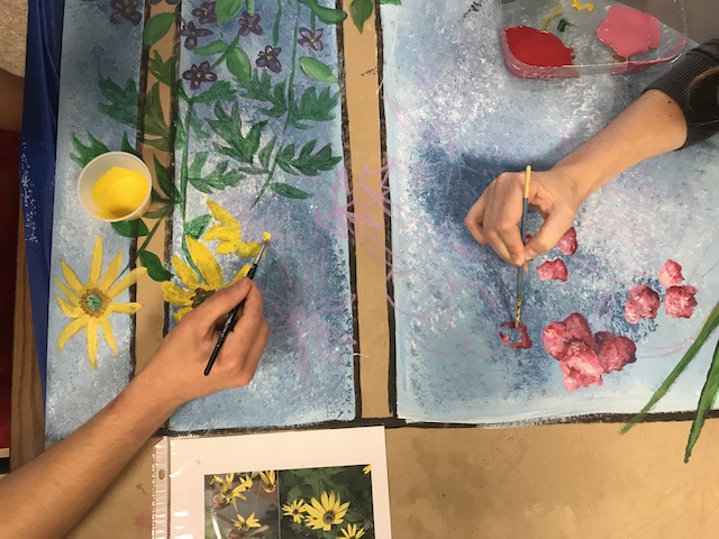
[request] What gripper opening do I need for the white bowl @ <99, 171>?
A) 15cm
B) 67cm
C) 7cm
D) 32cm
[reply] C)
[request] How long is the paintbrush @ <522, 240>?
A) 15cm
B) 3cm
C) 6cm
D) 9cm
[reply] A)
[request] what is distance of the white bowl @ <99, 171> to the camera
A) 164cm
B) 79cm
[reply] B)
